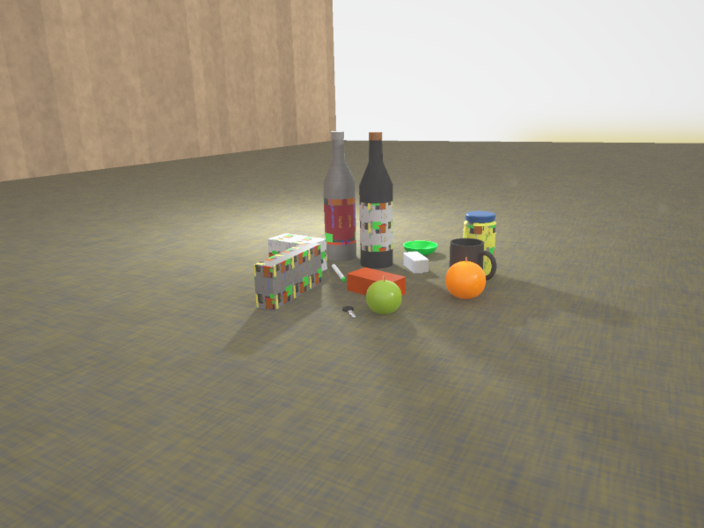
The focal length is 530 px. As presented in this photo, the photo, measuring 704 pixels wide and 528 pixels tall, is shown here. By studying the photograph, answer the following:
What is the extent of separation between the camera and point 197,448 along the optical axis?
577 mm

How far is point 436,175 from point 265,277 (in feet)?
6.578

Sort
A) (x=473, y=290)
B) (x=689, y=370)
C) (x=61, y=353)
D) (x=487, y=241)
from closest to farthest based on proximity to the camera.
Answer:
1. (x=689, y=370)
2. (x=61, y=353)
3. (x=473, y=290)
4. (x=487, y=241)

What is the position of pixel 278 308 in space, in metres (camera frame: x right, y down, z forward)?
(-0.136, 0.082, 0.975)

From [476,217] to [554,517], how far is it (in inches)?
27.50

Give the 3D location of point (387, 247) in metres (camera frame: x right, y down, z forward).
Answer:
(0.081, -0.037, 1.200)

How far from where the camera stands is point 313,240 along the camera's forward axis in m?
1.175

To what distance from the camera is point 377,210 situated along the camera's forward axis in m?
1.167

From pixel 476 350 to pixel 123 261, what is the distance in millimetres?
924

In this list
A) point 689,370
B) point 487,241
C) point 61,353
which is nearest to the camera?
point 689,370

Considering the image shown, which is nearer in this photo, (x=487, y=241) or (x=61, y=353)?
(x=61, y=353)

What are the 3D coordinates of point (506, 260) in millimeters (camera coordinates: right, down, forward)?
(363, -7, 1243)

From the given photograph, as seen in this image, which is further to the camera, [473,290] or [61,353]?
[473,290]

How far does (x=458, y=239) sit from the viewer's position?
43.21 inches

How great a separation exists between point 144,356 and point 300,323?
25.3 cm

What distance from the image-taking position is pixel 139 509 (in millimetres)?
491

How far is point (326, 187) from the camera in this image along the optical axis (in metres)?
1.233

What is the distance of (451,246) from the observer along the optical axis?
41.83 inches

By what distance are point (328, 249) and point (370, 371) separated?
22.75 inches

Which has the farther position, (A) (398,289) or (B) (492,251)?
(B) (492,251)

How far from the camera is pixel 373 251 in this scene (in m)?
1.194

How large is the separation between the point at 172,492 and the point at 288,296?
20.39 inches

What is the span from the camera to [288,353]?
0.797 m
